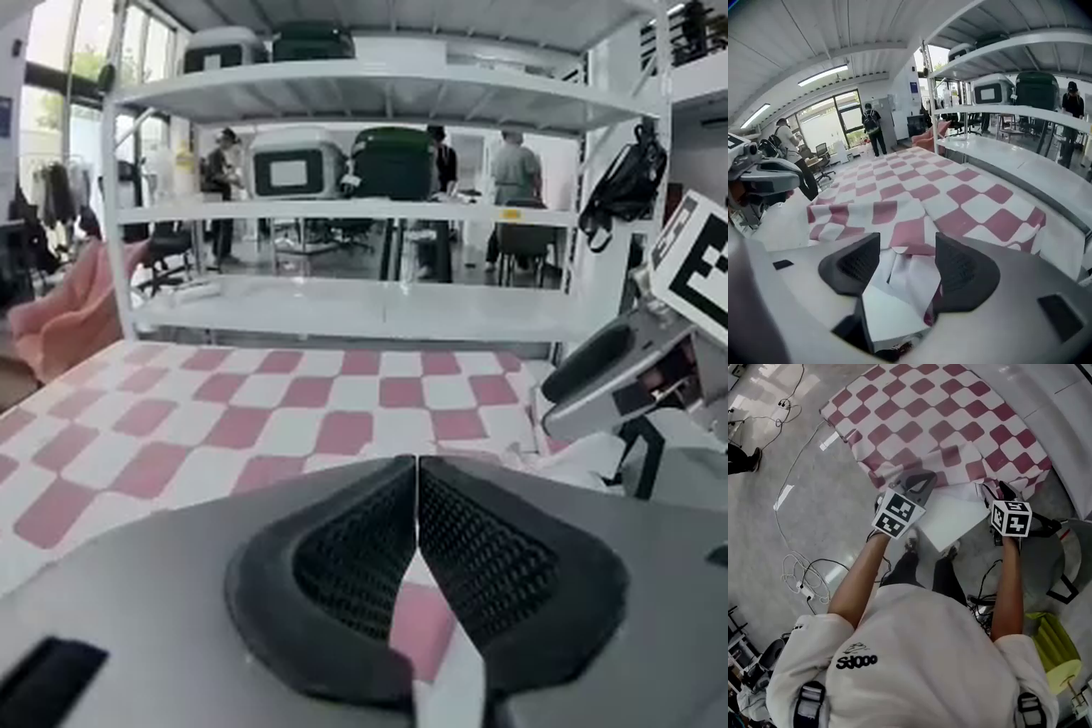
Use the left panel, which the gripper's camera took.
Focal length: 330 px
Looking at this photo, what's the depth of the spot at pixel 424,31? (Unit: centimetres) About 100 cm.
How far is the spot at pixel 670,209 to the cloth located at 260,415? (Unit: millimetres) It comes to 4931 mm.
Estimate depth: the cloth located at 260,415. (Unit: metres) Depth: 0.44 m.
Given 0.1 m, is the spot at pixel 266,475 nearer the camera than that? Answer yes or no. no
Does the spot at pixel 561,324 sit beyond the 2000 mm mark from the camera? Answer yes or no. no
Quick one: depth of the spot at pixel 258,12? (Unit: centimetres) I'd say 87 cm.
